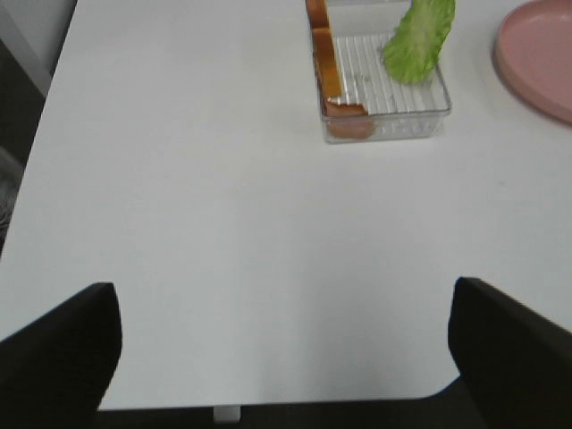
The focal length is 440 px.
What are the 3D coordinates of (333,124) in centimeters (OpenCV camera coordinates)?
(5.3, -7.4, 46.7)

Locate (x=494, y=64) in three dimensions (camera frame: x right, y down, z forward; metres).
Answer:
(0.256, -0.159, 0.542)

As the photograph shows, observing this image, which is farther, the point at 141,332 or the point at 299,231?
the point at 299,231

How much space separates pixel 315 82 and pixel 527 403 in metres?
0.48

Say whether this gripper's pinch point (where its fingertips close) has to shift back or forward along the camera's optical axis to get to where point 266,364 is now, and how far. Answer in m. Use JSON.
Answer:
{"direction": "forward", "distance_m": 0.253}

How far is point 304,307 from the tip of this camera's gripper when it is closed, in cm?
28.4

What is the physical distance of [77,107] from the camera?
52.4 cm

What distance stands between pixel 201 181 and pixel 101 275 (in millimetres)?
132

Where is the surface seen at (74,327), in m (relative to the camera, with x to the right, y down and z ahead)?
(-0.045, 0.029, 0.096)

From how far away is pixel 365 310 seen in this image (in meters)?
0.39

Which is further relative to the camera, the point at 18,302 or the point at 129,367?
the point at 18,302

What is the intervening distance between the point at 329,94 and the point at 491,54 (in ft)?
0.76

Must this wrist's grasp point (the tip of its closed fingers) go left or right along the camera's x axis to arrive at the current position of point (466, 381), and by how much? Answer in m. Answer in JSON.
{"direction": "right", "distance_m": 0.046}

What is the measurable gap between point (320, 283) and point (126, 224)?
20.1cm

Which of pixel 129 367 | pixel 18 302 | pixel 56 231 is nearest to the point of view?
pixel 129 367

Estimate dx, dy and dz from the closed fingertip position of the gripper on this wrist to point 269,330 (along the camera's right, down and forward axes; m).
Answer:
(-0.013, 0.087, 0.266)

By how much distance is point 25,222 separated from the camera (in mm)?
448

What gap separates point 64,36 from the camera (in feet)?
1.99

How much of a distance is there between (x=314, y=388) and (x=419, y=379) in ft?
0.28

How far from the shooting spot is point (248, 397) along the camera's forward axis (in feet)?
1.19

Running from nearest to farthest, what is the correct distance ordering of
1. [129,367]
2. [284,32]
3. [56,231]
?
1. [129,367]
2. [56,231]
3. [284,32]

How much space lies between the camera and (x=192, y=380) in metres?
0.37

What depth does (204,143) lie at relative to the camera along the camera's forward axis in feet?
1.61

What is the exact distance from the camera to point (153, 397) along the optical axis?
0.36 metres

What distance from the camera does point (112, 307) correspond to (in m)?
0.12

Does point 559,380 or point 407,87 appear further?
point 407,87

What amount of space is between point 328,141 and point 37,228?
312mm
